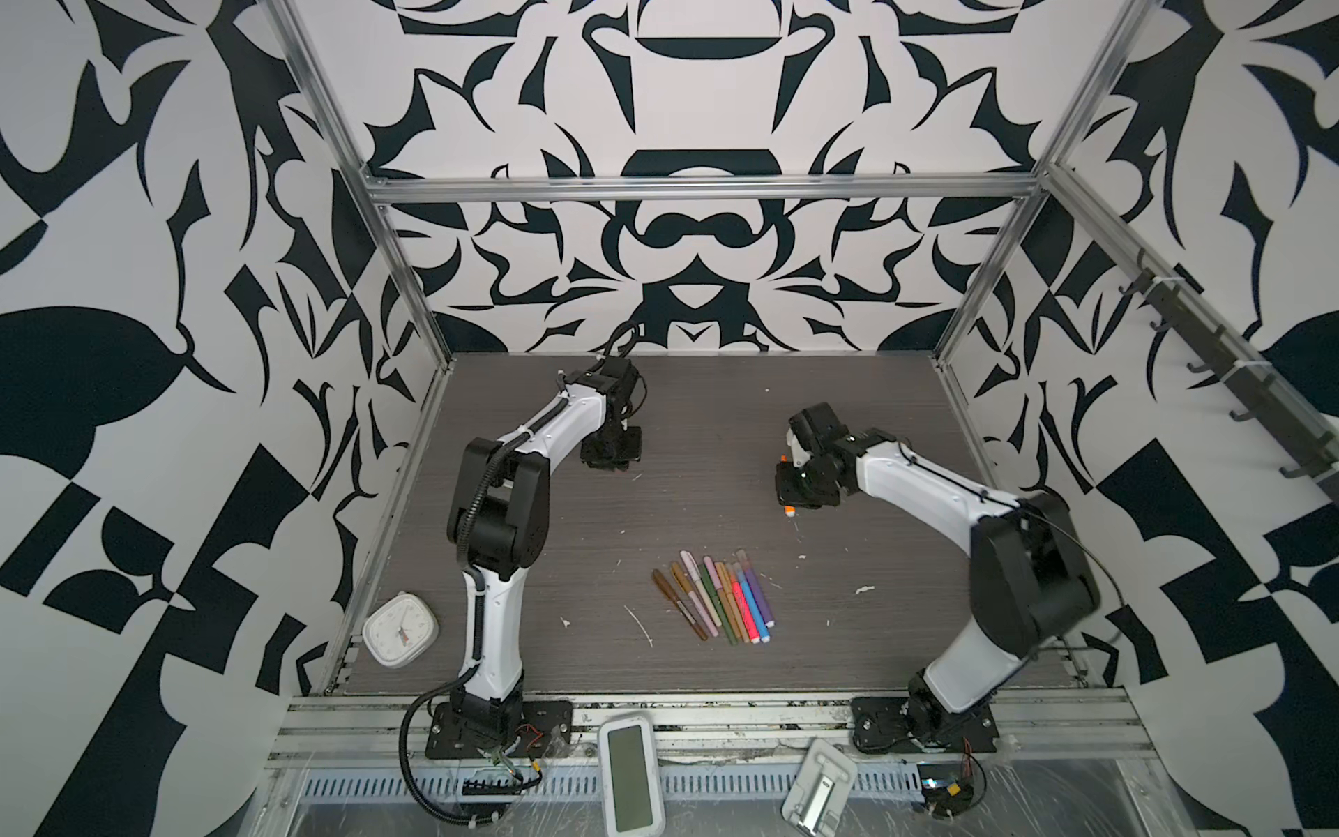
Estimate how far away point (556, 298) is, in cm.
114.9
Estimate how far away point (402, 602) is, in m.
0.829
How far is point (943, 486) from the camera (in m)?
0.553
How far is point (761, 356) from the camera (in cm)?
127.1
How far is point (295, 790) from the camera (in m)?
0.704
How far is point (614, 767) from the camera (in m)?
0.687
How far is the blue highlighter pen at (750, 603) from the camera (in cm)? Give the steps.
Opposite edges: (735, 563), (766, 643)
Real size ≈ 13.2 cm
Size in pixels = √((766 − 735)² + (643 − 563)²) = 86 px
Focal length ≈ 530 px
Distance = focal length × real size ÷ size in pixels = 530 × 13.2 ÷ 86 = 81.3 cm
